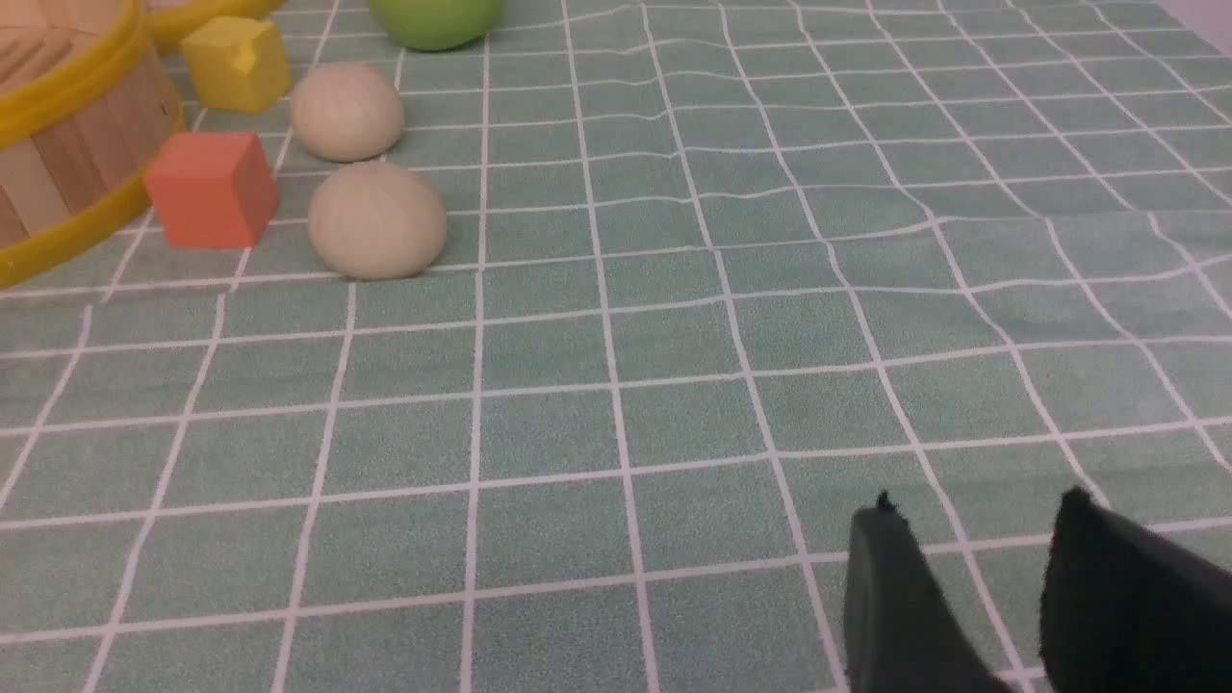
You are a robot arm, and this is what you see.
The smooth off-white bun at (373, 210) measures 0.05 m across.
